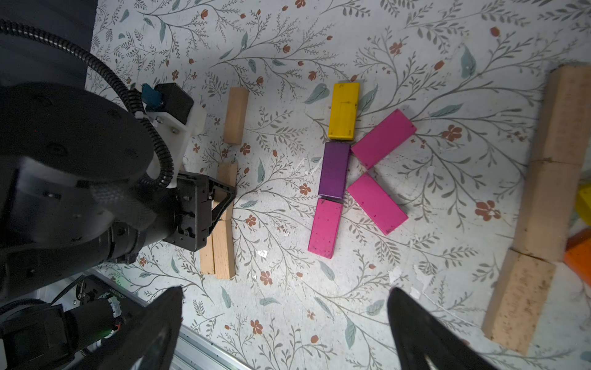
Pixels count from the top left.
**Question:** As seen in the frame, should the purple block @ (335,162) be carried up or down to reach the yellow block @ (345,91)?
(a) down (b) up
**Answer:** b

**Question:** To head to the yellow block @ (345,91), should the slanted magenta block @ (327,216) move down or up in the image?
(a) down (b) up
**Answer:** b

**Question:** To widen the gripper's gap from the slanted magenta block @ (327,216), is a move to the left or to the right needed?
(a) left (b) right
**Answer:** a

